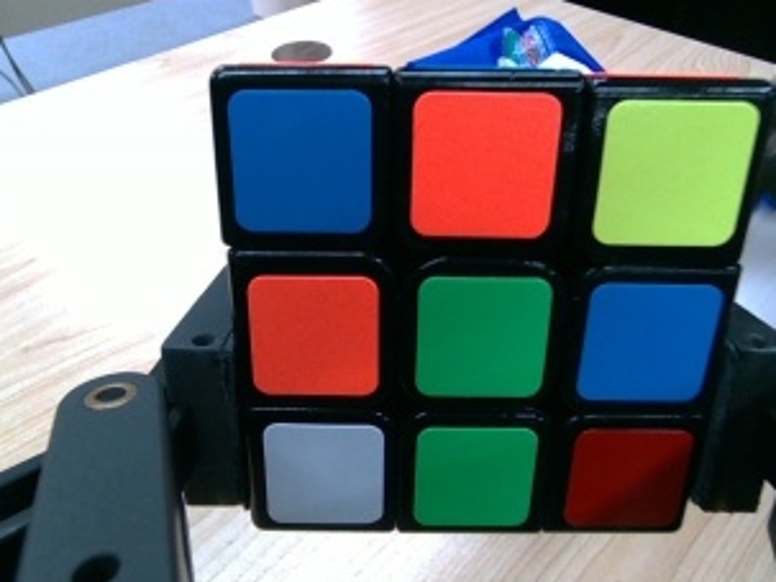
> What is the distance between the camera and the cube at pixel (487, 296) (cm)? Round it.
~7 centimetres
